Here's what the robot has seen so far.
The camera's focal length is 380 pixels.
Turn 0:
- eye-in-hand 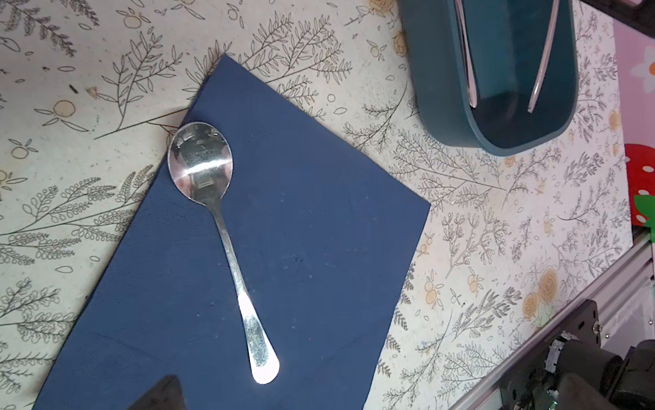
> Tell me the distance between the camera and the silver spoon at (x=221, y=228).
The silver spoon at (x=221, y=228) appears at a camera distance of 247 mm.
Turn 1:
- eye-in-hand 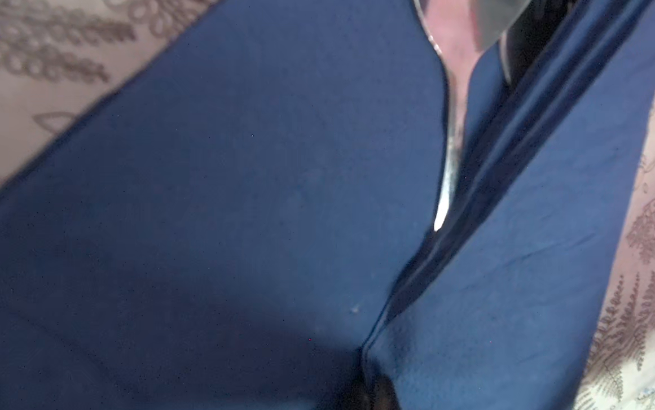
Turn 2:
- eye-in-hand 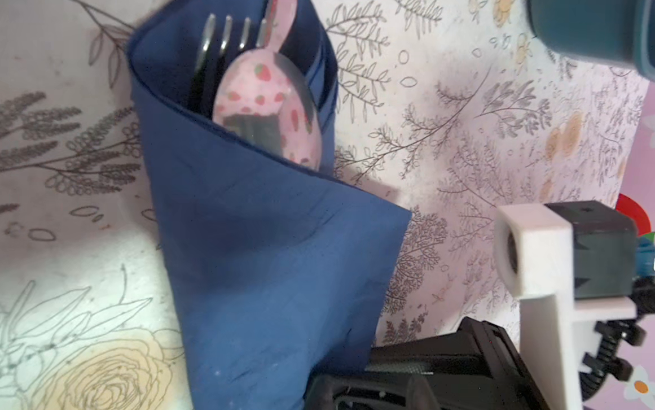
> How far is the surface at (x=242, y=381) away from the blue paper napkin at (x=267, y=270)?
As the crow flies, the surface at (x=242, y=381) to the blue paper napkin at (x=267, y=270) is 44 mm.
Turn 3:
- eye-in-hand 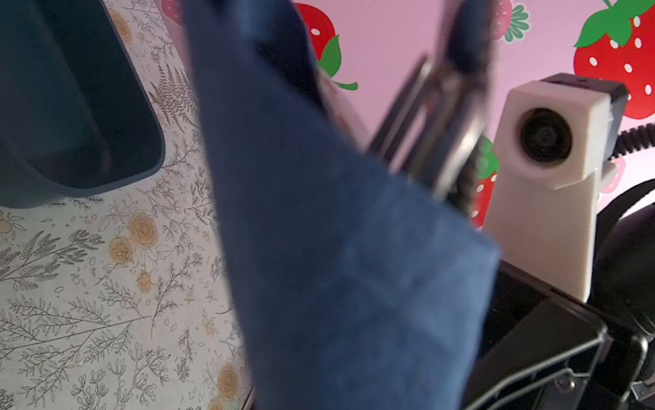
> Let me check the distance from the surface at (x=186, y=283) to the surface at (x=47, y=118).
The 3D distance between the surface at (x=186, y=283) and the surface at (x=47, y=118) comes to 216 mm.
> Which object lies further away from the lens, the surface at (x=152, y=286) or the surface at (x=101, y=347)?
Of the surface at (x=152, y=286) and the surface at (x=101, y=347), the one farther from the camera is the surface at (x=152, y=286).
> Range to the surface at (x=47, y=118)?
The surface at (x=47, y=118) appears at a camera distance of 387 mm.
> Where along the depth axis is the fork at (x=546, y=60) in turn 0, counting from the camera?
From the lens, the fork at (x=546, y=60) in turn 0 is about 321 mm away.
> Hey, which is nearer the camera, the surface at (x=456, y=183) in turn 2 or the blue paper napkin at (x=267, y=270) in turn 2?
Of the surface at (x=456, y=183) in turn 2 and the blue paper napkin at (x=267, y=270) in turn 2, the camera is closer to the blue paper napkin at (x=267, y=270) in turn 2.
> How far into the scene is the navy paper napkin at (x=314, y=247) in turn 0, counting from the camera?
The picture puts the navy paper napkin at (x=314, y=247) in turn 0 at a depth of 280 mm.
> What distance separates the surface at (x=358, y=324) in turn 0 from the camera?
Along the camera's viewing axis, the surface at (x=358, y=324) in turn 0 is 302 mm out.
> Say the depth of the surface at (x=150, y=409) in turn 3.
Seen from the camera, the surface at (x=150, y=409) in turn 3 lies at a depth of 394 mm.
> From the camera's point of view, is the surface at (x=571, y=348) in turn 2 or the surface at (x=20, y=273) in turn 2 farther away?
Between the surface at (x=20, y=273) in turn 2 and the surface at (x=571, y=348) in turn 2, the one lying at greater depth is the surface at (x=571, y=348) in turn 2.
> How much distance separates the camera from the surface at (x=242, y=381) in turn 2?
The surface at (x=242, y=381) in turn 2 has a depth from the camera of 145 mm.
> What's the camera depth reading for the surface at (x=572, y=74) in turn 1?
Measured from the camera, the surface at (x=572, y=74) in turn 1 is 82 mm away.
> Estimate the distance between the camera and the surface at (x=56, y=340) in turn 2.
The surface at (x=56, y=340) in turn 2 lies at roughly 117 mm from the camera.
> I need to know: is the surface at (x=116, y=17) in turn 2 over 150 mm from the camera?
no
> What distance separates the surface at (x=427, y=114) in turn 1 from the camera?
The camera is separated from the surface at (x=427, y=114) in turn 1 by 76 mm.
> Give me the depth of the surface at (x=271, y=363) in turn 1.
The distance between the lens and the surface at (x=271, y=363) in turn 1 is 82 mm.
